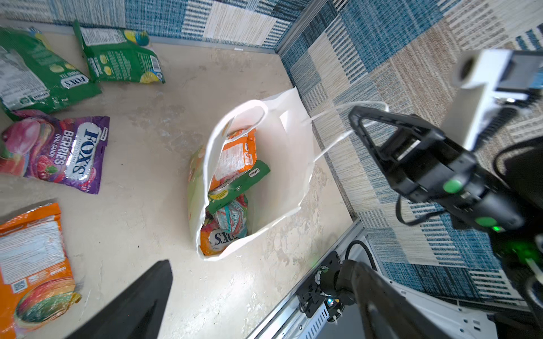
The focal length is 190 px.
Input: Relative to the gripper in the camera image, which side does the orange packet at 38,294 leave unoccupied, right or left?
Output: Right
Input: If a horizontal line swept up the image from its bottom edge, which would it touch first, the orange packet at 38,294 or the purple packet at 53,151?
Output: The orange packet
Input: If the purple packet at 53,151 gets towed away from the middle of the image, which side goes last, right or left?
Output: Right
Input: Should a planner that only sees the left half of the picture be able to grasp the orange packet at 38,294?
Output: Yes
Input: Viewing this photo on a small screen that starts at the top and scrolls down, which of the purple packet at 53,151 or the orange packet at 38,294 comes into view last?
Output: The orange packet
